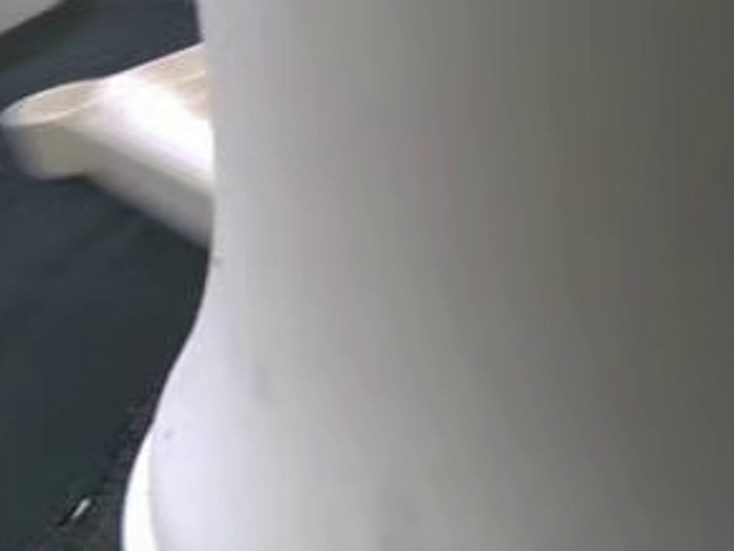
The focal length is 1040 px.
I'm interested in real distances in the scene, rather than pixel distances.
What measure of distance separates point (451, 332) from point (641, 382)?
0.013 metres

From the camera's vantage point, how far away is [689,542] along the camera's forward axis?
6.3 cm

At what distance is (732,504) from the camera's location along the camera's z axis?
6.3 cm

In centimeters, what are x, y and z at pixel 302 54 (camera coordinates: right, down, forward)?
(-0.4, -1.5, 7.0)

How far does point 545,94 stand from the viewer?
6.2 cm

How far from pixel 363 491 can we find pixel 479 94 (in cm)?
2.8

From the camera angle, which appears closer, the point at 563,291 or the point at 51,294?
the point at 563,291

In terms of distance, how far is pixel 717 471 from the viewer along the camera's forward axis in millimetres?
64

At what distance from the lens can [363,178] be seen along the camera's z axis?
0.222ft

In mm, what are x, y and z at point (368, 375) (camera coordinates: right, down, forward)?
(0, 7, 73)

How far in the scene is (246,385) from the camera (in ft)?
0.261

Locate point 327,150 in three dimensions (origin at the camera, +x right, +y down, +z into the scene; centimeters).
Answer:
(-0.3, -0.8, 7.0)

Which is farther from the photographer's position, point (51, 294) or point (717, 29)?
point (51, 294)

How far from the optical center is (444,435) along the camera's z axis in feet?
0.226

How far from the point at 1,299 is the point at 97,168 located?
0.355ft

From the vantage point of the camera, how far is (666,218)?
0.210 ft

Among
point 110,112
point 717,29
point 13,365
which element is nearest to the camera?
point 717,29

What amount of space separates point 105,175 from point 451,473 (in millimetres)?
499

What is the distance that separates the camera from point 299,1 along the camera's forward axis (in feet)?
0.229

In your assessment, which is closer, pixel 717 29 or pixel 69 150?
pixel 717 29

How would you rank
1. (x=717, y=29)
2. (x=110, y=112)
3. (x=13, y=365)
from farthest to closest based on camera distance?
1. (x=110, y=112)
2. (x=13, y=365)
3. (x=717, y=29)
